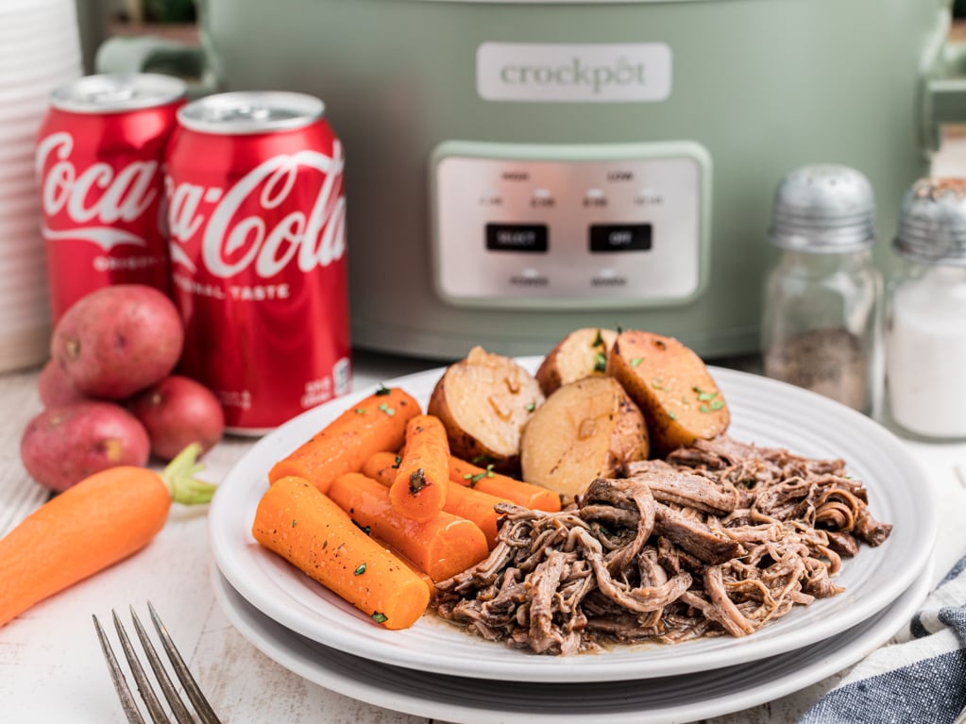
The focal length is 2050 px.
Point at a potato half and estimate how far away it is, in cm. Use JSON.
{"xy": [583, 436], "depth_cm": 72.1}
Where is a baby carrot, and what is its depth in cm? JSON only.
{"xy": [338, 554], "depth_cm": 66.5}
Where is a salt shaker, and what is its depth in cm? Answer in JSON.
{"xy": [946, 312], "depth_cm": 82.7}
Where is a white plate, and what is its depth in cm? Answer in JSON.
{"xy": [492, 658], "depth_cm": 62.1}
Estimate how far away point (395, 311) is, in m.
0.884
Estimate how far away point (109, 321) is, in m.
0.798
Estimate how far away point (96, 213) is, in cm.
84.4
